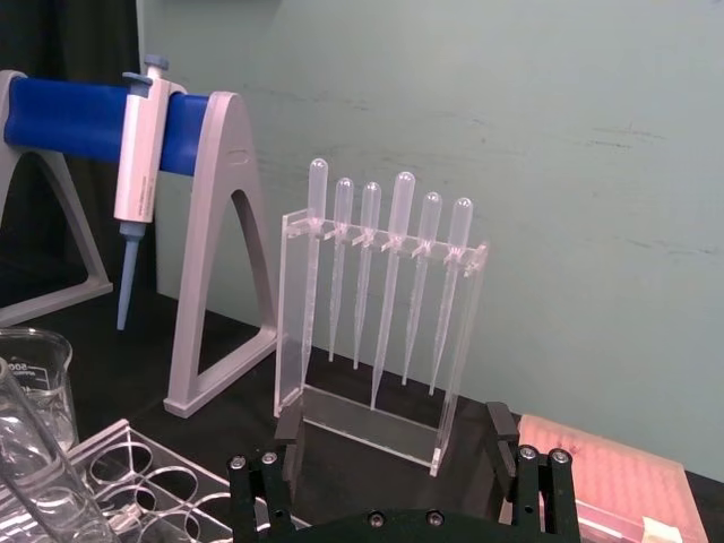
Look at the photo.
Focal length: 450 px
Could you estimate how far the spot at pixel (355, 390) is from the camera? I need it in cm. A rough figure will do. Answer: 46
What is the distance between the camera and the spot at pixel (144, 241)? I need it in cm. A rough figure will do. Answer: 99
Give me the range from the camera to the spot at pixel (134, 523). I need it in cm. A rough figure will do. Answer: 29
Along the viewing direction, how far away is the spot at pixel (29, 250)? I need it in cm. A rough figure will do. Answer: 72
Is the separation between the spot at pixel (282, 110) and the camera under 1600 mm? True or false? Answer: true
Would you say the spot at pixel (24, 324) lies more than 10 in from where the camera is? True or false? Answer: true
